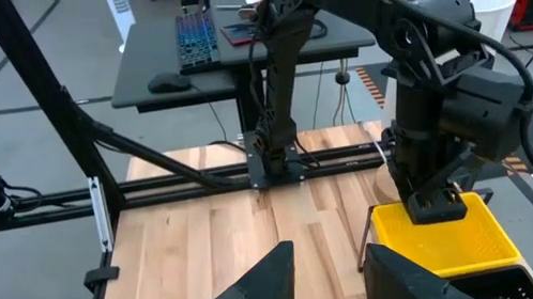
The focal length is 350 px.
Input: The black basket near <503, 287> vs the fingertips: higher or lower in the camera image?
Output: lower
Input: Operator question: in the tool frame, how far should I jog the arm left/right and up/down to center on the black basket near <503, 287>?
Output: 248 millimetres right; 211 millimetres down
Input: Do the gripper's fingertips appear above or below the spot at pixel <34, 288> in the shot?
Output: above
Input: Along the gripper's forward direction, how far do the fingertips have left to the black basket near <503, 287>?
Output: approx. 275 millimetres
